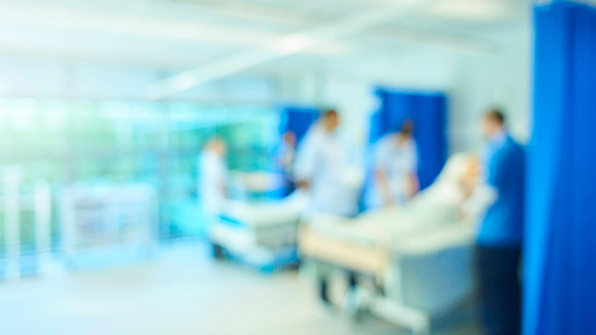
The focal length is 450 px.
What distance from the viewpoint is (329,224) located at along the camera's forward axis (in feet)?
11.0

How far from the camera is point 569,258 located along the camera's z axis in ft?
7.41

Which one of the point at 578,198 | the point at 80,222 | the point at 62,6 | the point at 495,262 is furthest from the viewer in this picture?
the point at 80,222

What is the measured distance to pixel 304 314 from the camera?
12.0 ft

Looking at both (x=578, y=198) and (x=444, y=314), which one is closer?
(x=578, y=198)

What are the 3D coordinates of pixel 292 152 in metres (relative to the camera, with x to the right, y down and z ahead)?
(-0.08, -0.21, 6.21)

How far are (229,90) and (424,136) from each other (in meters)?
3.02

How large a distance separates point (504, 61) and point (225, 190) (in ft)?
12.1

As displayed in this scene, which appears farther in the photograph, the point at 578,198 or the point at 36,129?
the point at 36,129

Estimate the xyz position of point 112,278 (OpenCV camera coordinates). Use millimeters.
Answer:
(-1966, 1174, 4700)

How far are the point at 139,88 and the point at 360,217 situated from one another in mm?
3693

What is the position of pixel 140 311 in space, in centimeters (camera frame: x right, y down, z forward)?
(-132, 122, 373)

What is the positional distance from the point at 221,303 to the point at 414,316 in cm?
174

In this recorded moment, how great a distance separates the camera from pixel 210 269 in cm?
499

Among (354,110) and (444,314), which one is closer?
(444,314)

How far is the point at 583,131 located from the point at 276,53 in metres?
2.59

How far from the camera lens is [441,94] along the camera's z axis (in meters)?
5.61

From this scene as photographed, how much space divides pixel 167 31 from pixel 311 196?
2.25 m

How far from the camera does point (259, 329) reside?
3.37 metres

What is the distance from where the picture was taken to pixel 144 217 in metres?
5.39

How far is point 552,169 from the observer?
218cm

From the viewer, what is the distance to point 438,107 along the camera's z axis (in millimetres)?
5531

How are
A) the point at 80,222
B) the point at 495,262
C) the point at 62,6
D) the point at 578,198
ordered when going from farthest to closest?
the point at 80,222 → the point at 62,6 → the point at 495,262 → the point at 578,198
